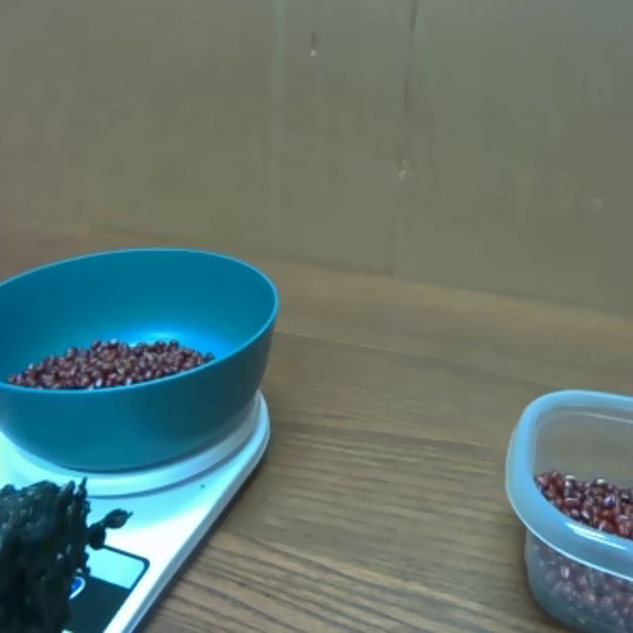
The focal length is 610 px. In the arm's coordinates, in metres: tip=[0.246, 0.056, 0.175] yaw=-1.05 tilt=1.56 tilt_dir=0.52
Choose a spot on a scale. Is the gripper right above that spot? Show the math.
Scale: at (193, 474)
Going straight down, the gripper lands: below the picture
Gap right in the picture ≈ -0.090 m
Gap up in the picture ≈ 0.176 m
Picture right, in the arm's axes = (cos(yaw), sin(yaw)) = (cos(-1.05), sin(-1.05)) = (0.498, -0.867)
Picture up, in the arm's axes = (-sin(yaw), cos(yaw)) = (0.867, 0.498)
Move = gap right × picture right + gap up × picture up = -0.090 × (0.498, -0.867) + 0.176 × (0.867, 0.498) = (0.108, 0.166) m
New position = tip + move = (0.246, 0.056) + (0.108, 0.166) = (0.354, 0.222) m
Length of the move = √(0.108² + 0.166²) = 0.198 m
Lined up (within 0.02 m)? 0.198 ≥ 0.02, so no
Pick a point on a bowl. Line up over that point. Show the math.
Bowl: at (117, 399)
Going straight down, the gripper lands: below the picture
Gap right in the picture ≈ -0.113 m
Gap up in the picture ≈ 0.151 m
Picture right, in the arm's axes = (cos(yaw), sin(yaw)) = (cos(-1.05), sin(-1.05)) = (0.498, -0.867)
Picture up, in the arm's axes = (-sin(yaw), cos(yaw)) = (0.867, 0.498)
Move = gap right × picture right + gap up × picture up = -0.113 × (0.498, -0.867) + 0.151 × (0.867, 0.498) = (0.075, 0.173) m
New position = tip + move = (0.246, 0.056) + (0.075, 0.173) = (0.321, 0.229) m
Length of the move = √(0.075² + 0.173²) = 0.189 m
Already lined up (within 0.02 m)? 0.189 ≥ 0.02, so no
